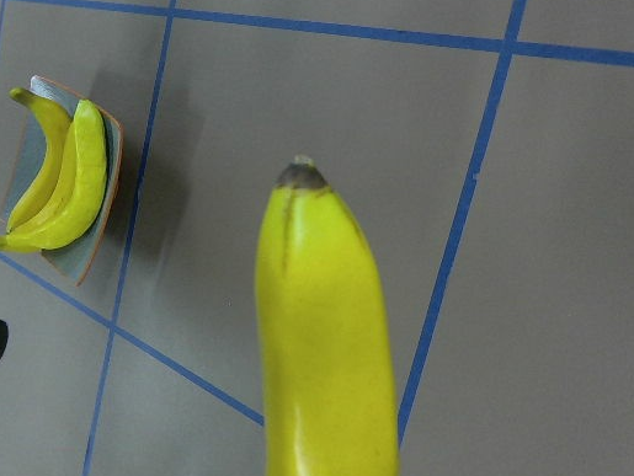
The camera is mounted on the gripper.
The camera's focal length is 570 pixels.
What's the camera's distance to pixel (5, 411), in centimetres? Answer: About 89.1 cm
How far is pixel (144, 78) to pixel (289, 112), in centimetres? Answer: About 23.2 cm
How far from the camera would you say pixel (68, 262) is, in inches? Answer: About 27.1 in
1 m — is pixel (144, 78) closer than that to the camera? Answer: Yes
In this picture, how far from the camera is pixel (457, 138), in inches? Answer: About 18.6 in
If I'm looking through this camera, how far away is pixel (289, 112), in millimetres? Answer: About 566 mm
